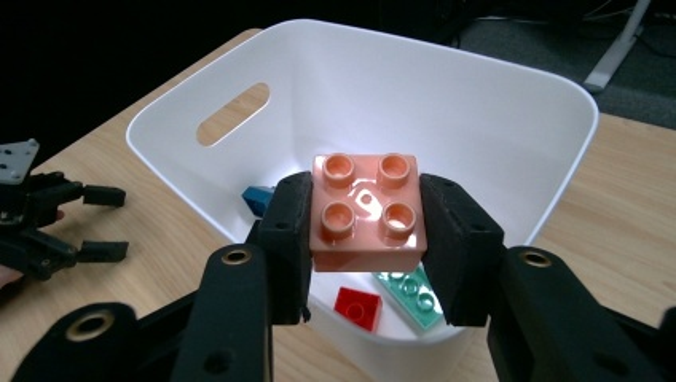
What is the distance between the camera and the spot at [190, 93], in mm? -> 274 mm
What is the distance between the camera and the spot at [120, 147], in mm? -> 490 mm
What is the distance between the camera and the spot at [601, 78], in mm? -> 1242 mm
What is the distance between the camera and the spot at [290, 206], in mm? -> 85 mm
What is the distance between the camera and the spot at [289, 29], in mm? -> 302 mm
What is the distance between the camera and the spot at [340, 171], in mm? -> 112 mm
